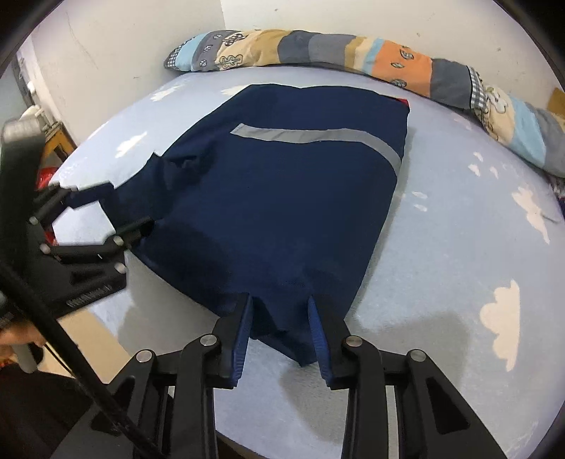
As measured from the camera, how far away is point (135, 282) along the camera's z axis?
199 mm

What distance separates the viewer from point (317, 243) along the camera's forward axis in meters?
0.15

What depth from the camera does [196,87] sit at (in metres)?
0.54

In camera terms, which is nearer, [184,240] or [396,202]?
[184,240]

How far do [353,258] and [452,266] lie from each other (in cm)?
12.3

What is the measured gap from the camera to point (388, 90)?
1.336 ft

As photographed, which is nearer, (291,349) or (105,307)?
(291,349)

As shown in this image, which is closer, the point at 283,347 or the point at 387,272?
the point at 283,347

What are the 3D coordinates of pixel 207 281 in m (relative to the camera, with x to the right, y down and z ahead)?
(-0.055, 0.030, 0.159)

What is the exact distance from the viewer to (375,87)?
0.42 meters

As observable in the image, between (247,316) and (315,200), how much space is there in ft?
0.34

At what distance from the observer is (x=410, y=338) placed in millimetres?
142

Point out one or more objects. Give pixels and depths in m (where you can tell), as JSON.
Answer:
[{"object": "navy garment", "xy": [283, 198], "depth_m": 0.174}, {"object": "patchwork bolster", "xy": [353, 57]}, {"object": "pale blue bed", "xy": [459, 247], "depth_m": 0.175}]

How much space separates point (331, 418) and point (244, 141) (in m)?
0.29

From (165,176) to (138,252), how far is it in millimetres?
90

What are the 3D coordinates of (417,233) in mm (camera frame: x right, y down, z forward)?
(143, -10, 191)

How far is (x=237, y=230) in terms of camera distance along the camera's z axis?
16.4 cm

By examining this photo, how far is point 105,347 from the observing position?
6.58 inches
